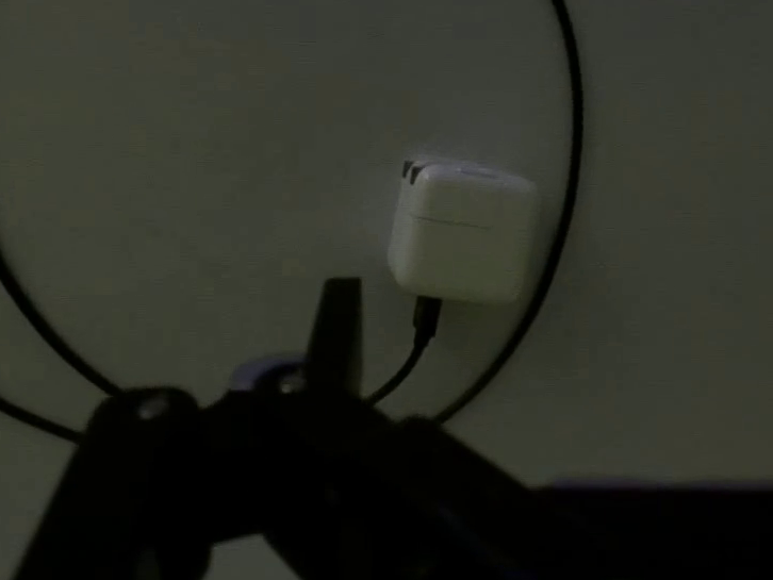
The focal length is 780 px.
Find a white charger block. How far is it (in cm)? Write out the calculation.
Location: (465, 203)
Endpoints: (394, 220), (530, 245)
Size in the image = sqrt((530 - 394)^2 + (245 - 220)^2) = 138 px
True size: about 5.0 cm
Distance = focal length * true size / size in the image = 780 * 5.0 / 138 = 28.3 cm
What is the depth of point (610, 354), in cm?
32.8
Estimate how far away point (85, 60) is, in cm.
25.6
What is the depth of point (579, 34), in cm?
29.2
